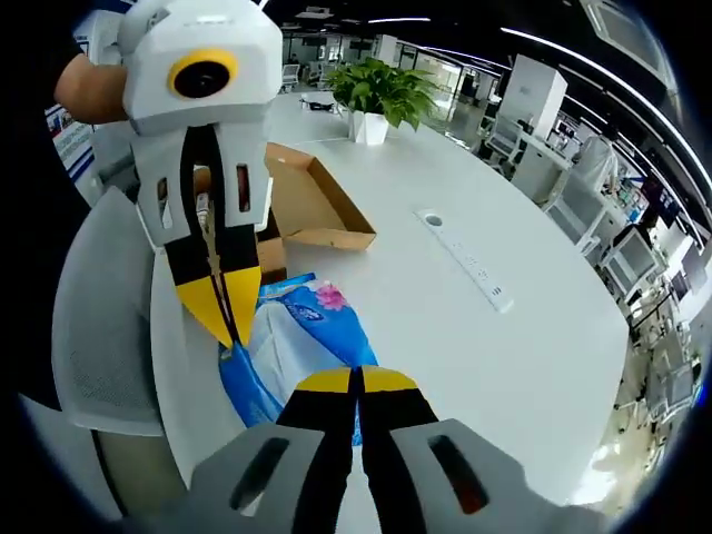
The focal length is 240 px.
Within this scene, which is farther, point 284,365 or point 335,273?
point 335,273

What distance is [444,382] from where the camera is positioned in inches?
11.14

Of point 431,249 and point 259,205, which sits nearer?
point 259,205

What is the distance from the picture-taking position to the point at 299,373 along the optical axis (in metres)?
0.124

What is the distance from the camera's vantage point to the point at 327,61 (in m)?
4.499

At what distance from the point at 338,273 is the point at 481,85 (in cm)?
661.4

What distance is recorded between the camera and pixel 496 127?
7.830 ft

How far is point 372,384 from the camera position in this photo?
3.37 inches

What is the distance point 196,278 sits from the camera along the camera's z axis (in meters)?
0.097

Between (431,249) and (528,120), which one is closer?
(431,249)

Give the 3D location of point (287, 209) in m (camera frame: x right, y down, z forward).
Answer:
(-0.110, -0.084, 0.353)

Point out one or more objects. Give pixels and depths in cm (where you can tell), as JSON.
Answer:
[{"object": "white pot", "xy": [368, 129], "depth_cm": 70.9}, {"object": "long white table", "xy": [491, 223], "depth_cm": 55.2}, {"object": "grey mesh chair", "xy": [100, 333]}, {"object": "flush power strip", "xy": [468, 261], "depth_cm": 44.3}]

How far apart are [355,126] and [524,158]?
2736 mm

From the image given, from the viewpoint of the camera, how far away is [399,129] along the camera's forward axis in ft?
3.135

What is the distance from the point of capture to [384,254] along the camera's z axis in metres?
0.424

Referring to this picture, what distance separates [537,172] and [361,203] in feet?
9.502

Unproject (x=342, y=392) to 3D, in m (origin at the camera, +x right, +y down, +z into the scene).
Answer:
(-0.006, 0.050, 0.081)

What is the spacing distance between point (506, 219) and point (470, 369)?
48.9 centimetres
